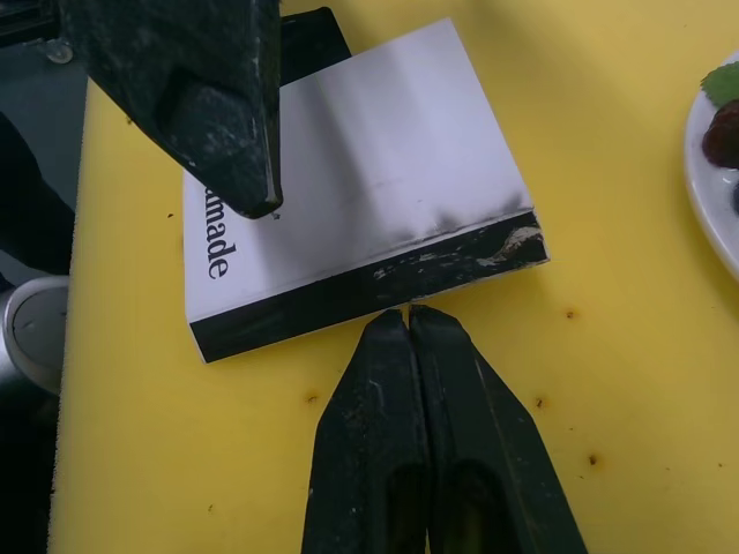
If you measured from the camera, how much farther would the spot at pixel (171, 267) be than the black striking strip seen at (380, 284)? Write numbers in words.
two centimetres
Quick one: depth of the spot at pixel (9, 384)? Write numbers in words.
twenty-five centimetres
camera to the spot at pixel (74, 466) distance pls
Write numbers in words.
ten centimetres
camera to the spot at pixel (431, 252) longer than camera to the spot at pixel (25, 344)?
no
